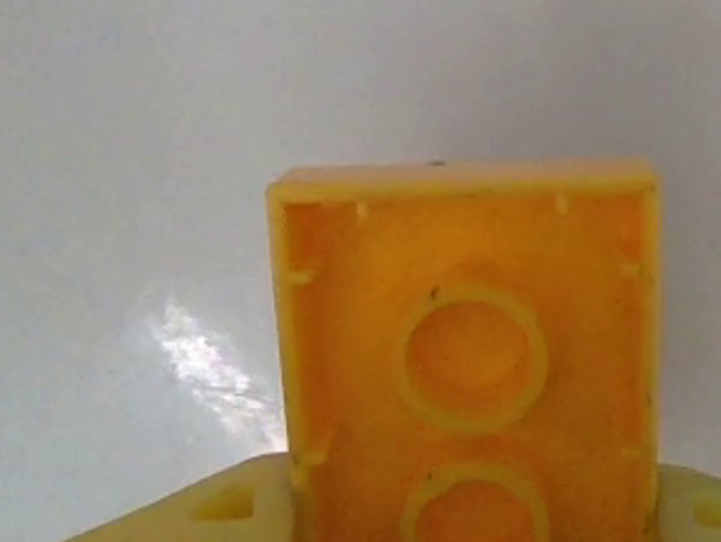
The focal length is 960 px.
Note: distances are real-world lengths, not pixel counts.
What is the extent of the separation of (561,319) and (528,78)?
0.055 meters

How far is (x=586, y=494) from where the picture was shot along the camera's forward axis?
0.082 metres

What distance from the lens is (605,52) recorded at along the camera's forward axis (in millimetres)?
121

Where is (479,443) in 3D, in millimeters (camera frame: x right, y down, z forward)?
(10, 15, 82)

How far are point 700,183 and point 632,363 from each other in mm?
52

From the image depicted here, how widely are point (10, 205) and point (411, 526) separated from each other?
0.090 m

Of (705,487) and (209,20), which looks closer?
(705,487)

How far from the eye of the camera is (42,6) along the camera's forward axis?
138 millimetres

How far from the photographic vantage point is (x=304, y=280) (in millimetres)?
81

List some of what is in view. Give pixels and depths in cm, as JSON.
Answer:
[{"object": "long yellow-orange brick", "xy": [469, 419], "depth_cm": 8.0}]

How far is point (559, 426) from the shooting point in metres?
0.081

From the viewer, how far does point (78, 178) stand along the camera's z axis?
14.2cm

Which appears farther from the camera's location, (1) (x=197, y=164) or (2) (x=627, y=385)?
(1) (x=197, y=164)

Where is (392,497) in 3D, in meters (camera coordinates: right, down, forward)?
(0.003, 0.019, 0.085)

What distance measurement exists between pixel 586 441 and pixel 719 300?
5.4 cm

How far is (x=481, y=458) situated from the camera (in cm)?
8.3

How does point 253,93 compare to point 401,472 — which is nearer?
point 401,472

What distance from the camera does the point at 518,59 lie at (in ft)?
0.407
